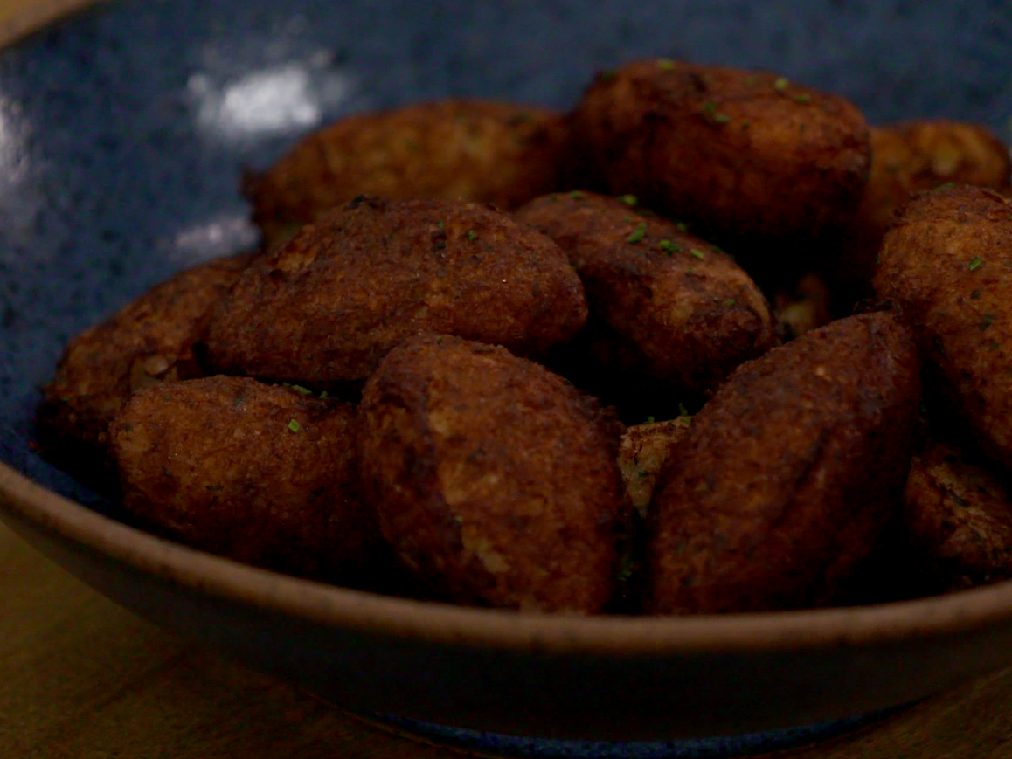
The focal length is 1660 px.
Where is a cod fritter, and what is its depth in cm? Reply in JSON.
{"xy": [395, 292], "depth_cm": 27.4}
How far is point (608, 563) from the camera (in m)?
0.245
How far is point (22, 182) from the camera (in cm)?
35.3
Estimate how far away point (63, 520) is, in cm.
23.3
